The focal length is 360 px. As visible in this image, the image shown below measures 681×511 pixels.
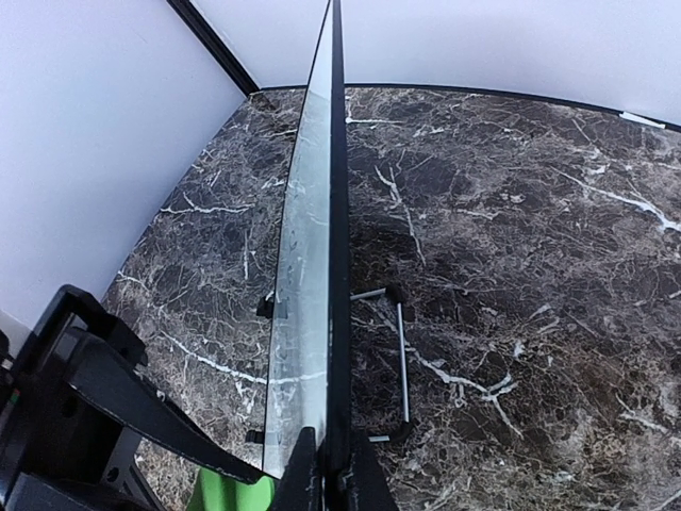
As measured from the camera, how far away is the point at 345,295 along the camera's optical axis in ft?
0.32

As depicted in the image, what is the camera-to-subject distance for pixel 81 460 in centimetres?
9.8

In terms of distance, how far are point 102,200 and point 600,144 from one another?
84.9 cm

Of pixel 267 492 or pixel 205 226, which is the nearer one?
pixel 267 492

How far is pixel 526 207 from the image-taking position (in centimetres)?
34.6

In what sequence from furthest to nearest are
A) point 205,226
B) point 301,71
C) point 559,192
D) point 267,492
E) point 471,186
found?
point 301,71 > point 205,226 > point 471,186 > point 559,192 > point 267,492

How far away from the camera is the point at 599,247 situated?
286 mm

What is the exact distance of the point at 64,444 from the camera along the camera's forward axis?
0.09m

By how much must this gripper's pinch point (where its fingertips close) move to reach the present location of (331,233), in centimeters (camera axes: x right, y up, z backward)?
(0.0, 5.9, -1.3)

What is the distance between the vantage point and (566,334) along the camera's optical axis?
269mm

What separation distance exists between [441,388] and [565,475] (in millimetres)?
138

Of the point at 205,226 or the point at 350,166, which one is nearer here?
the point at 350,166

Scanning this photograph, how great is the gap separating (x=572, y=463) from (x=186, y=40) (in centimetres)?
95.2

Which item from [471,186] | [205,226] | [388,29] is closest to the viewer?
[471,186]

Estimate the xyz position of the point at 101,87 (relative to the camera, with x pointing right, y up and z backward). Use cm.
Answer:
(-46.1, 33.7, -57.7)

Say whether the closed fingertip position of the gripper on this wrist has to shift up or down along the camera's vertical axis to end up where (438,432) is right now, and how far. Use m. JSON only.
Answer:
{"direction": "down", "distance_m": 0.100}

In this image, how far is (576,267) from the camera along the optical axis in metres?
0.29

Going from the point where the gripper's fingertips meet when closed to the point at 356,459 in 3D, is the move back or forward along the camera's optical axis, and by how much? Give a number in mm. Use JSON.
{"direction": "back", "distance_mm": 20}

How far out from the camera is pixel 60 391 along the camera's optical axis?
93mm

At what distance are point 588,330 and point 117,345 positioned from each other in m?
0.34

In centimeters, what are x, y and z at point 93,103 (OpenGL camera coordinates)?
(-47.4, 30.3, -57.5)

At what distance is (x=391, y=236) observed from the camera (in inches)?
16.06

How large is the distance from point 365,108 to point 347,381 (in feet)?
1.78

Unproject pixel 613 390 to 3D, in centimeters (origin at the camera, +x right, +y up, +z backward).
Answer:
(23.3, -11.1, -22.5)

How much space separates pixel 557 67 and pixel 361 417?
0.48m

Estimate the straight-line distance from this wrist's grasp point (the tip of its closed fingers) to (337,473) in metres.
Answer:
0.02
